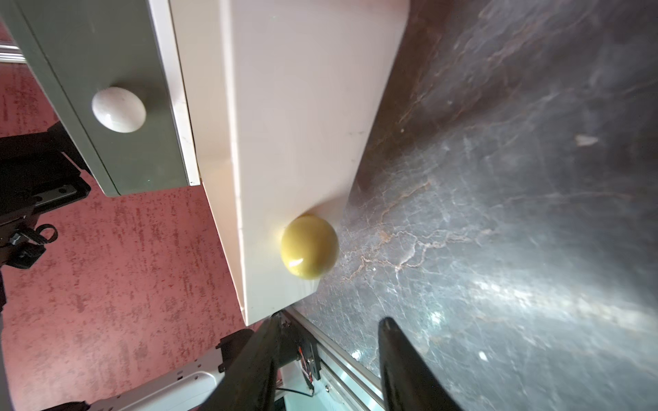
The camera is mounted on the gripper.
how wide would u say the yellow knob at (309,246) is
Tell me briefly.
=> It measures about 3 centimetres.
